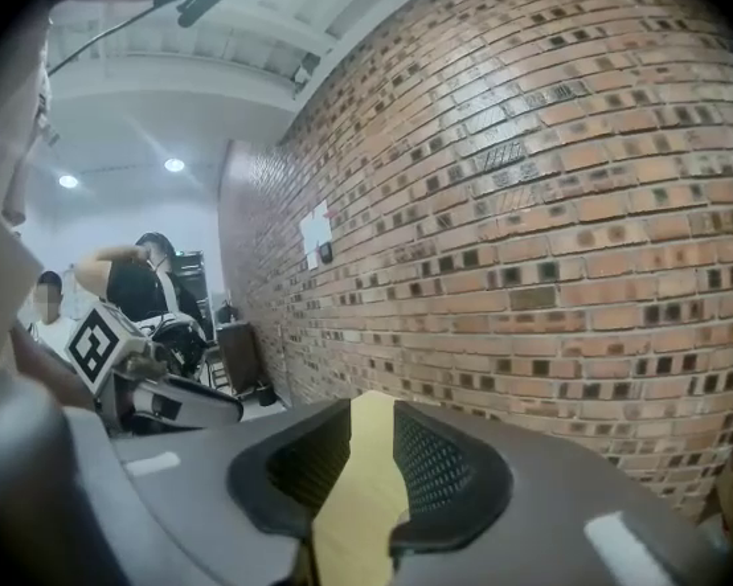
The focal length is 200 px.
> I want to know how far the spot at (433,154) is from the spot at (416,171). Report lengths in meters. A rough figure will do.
Approximately 0.08 m.
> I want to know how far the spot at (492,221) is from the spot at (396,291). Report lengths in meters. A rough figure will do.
Approximately 0.39 m.
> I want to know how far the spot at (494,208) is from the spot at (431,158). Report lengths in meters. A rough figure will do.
Approximately 0.25 m.
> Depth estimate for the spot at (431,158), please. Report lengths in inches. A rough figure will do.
It's roughly 21 in from the lens.
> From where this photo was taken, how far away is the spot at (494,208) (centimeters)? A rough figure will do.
It's 44 cm away.
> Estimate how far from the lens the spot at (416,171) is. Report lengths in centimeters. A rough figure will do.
I'd say 58 cm.
